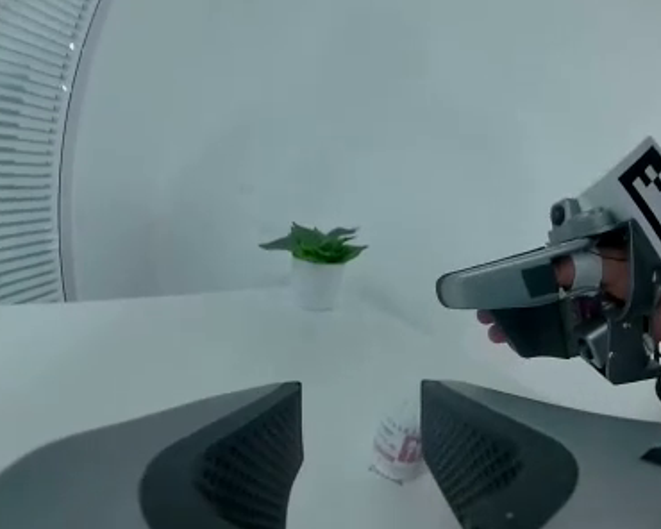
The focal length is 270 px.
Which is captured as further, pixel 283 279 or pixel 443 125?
pixel 283 279

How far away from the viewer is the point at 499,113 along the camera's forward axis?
1.793 ft

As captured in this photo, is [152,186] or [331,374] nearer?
[331,374]

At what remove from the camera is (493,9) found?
46.8cm

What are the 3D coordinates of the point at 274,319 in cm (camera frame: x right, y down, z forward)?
(-10.2, 9.8, 48.6)

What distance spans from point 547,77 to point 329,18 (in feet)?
2.03

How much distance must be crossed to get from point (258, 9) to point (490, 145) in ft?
2.45

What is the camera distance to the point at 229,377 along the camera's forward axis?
32.5 centimetres

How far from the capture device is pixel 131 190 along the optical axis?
2.125 ft

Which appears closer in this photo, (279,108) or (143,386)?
(143,386)

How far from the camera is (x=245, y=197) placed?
0.72 m

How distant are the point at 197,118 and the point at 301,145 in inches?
12.41

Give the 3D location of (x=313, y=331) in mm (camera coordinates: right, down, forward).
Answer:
(-30, 115, 461)

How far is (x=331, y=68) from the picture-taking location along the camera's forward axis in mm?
597

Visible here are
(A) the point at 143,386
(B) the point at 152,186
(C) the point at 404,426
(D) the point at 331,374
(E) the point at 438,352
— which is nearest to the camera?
(C) the point at 404,426

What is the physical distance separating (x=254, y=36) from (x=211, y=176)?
1.332 feet

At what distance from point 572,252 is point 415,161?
560 millimetres

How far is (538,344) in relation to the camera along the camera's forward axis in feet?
0.57

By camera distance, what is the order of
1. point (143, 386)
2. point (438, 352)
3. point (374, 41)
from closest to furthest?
point (143, 386) < point (438, 352) < point (374, 41)

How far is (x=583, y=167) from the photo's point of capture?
527 millimetres

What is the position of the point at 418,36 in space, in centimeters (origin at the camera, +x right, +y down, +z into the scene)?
(21.0, -59.0, 53.4)

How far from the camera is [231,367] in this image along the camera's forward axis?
34.5cm

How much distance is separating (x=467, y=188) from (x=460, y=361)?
1.419 feet
